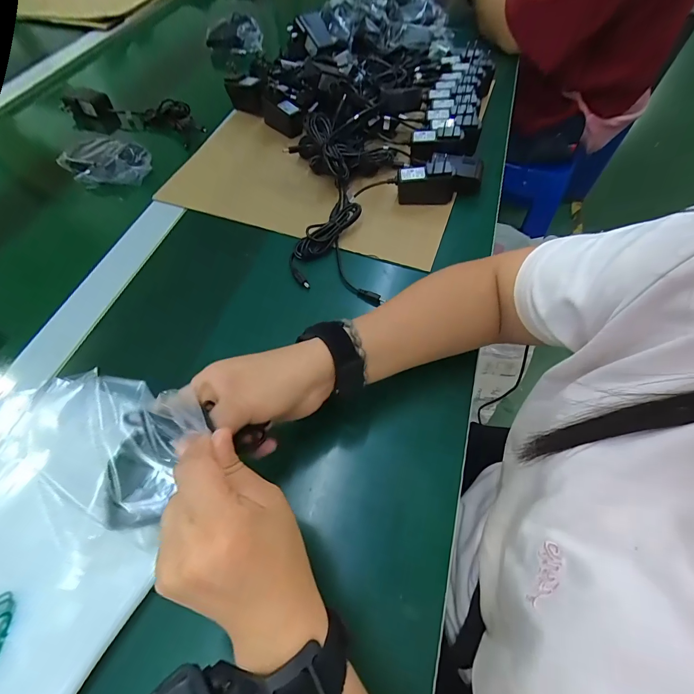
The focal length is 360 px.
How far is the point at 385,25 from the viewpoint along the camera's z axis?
72.7 cm

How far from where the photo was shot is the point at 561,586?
192mm

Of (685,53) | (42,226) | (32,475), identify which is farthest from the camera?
(685,53)

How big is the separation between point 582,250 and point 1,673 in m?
0.479

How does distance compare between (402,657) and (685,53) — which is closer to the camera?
(402,657)

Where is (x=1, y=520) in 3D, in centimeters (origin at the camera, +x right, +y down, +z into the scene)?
(-26.4, 13.3, 27.9)

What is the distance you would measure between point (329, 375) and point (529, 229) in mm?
1439

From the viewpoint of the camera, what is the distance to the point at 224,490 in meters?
0.178

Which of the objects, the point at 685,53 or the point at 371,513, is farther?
the point at 685,53

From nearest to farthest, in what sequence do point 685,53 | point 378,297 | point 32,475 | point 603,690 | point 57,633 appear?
1. point 603,690
2. point 57,633
3. point 32,475
4. point 378,297
5. point 685,53

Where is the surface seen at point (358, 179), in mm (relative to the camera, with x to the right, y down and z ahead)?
(17, -235, 512)

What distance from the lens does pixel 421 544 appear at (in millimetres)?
299

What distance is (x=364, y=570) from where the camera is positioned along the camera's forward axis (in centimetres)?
28.9

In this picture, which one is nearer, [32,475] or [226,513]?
[226,513]

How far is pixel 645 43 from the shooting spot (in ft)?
2.322

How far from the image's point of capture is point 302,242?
0.441 meters

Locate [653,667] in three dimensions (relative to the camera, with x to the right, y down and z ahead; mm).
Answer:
(121, 127, 144)

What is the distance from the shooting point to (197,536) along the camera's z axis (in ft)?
0.542

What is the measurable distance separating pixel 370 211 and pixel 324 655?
448 millimetres

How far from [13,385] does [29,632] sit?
21.9 centimetres

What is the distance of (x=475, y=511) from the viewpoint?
359mm

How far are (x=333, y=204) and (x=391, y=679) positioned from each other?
1.574 ft

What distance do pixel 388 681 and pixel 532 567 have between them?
12.7 centimetres
